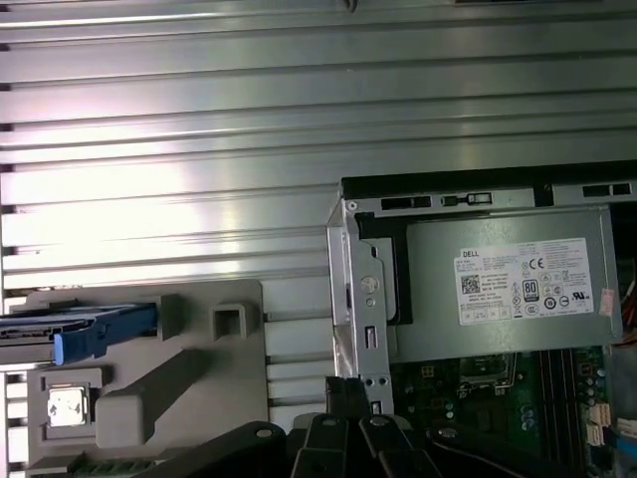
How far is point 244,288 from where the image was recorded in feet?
1.208

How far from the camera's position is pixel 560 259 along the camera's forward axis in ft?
0.724

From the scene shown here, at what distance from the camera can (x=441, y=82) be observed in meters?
0.389

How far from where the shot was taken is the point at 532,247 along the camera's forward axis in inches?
8.68

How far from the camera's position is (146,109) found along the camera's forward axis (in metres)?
0.380

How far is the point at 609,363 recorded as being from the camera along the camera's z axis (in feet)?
1.213

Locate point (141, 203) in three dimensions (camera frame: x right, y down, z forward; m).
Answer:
(-0.169, -0.039, 0.375)

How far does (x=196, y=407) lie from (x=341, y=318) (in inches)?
6.17

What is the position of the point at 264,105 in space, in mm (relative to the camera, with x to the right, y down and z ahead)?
(-53, -136, 383)

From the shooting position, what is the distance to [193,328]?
0.363 metres

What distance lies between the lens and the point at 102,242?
37.2cm

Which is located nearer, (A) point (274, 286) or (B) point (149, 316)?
(B) point (149, 316)

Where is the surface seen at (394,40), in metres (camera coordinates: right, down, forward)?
(0.076, -0.203, 0.390)

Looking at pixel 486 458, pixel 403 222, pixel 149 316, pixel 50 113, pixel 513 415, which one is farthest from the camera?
pixel 50 113

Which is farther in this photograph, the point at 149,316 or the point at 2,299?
the point at 2,299

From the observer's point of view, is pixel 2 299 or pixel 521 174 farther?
pixel 2 299

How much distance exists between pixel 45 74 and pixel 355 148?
0.312 m

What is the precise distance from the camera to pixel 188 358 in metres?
0.343

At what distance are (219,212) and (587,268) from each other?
0.969ft

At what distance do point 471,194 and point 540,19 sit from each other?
30.8 cm

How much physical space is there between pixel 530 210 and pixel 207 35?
0.339 metres

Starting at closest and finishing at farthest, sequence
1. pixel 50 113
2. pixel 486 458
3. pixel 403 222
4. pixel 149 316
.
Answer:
pixel 486 458 < pixel 403 222 < pixel 149 316 < pixel 50 113

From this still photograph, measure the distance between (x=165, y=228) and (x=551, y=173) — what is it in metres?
0.318
